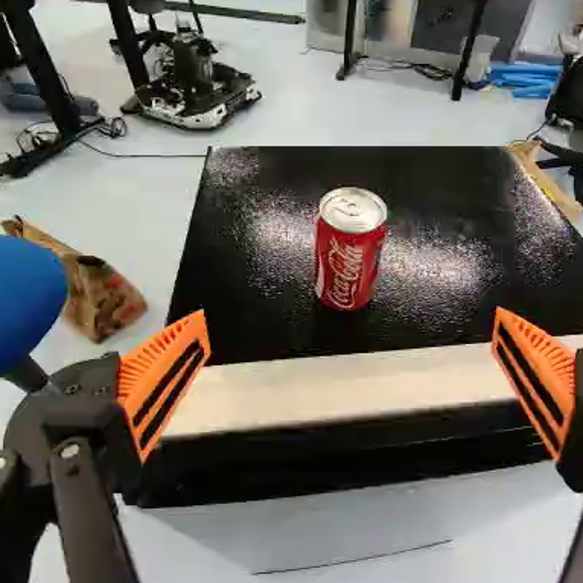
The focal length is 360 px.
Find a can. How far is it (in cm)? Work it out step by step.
Position in the image: (335, 268)
Edges: (350, 187), (350, 309)
Size in the image = 309 − 187 = 122 px
True size ≈ 11.1 cm
Distance = focal length × true size / size in the image = 360 × 11.1 / 122 = 32.8 cm
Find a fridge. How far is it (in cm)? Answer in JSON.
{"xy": [256, 302], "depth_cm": 34.3}
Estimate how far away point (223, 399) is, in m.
0.274
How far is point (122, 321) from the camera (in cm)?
112.1
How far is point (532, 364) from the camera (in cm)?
14.2
